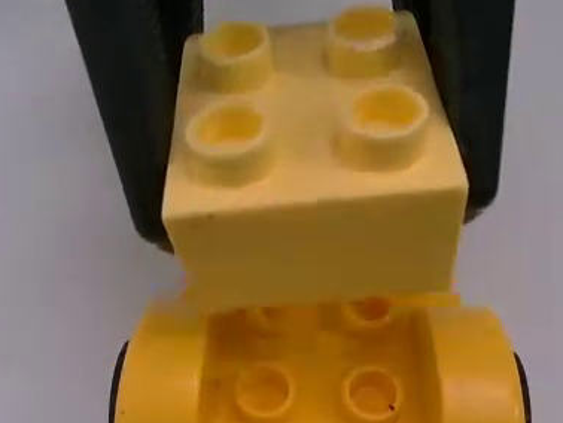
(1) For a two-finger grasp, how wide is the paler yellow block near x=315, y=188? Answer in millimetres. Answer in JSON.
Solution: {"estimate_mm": 32}
